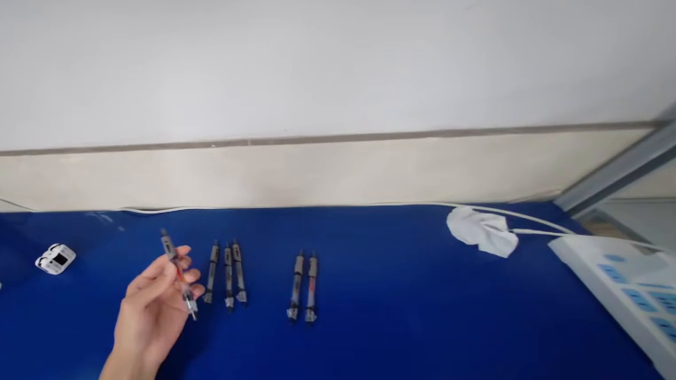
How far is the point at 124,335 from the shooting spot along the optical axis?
23.6cm

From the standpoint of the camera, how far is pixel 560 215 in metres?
0.73

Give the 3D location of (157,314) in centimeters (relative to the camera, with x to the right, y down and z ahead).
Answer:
(-20.0, 19.7, 28.1)

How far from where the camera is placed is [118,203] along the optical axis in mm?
444

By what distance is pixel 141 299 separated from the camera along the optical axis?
248 millimetres

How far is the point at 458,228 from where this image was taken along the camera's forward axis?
594 mm

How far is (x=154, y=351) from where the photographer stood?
0.839 feet

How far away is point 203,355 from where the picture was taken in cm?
31.9

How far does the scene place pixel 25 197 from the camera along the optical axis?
14.81 inches

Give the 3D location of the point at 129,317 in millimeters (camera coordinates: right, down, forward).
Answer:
(-207, 181, 241)

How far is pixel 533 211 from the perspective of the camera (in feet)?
2.36

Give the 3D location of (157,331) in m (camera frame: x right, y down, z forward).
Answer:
(-0.187, 0.210, 0.264)
